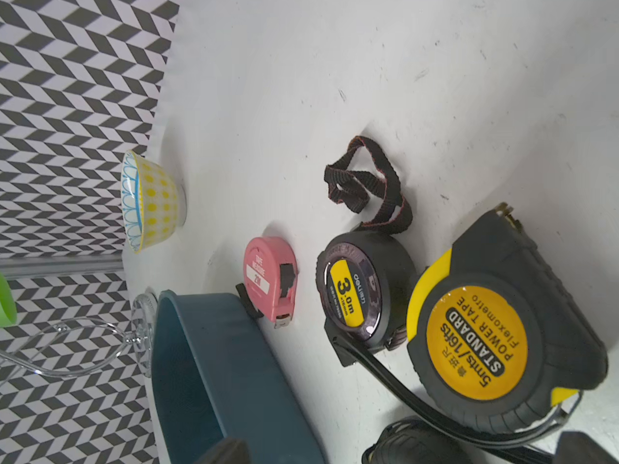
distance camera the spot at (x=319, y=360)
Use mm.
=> 245 mm
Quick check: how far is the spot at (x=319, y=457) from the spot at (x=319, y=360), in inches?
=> 2.7 in
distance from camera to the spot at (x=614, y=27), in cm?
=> 10.0 cm
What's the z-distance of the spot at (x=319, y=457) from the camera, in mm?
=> 238 mm
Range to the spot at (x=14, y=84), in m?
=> 0.506 m
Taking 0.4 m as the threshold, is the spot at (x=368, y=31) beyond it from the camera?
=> No
